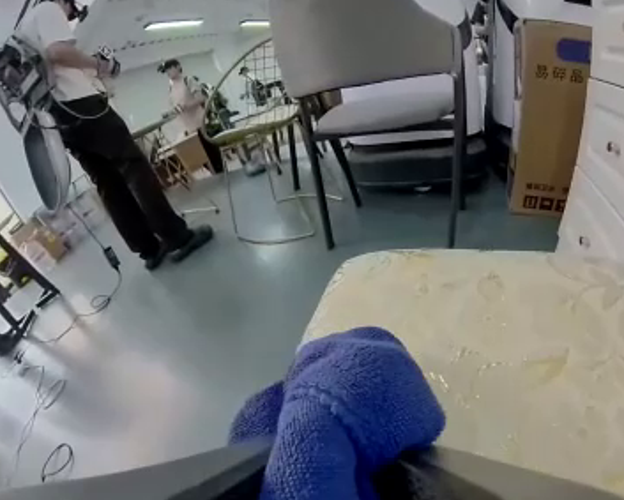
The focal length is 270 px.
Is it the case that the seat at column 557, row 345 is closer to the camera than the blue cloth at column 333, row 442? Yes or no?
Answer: no
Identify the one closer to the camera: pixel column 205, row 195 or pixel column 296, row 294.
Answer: pixel column 296, row 294
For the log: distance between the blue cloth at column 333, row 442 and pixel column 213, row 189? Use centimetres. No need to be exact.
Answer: 255
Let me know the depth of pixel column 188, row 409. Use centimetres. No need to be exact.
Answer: 64
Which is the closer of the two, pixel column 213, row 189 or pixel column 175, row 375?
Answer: pixel column 175, row 375
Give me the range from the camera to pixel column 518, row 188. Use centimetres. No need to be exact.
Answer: 84
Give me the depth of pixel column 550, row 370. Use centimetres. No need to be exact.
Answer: 9
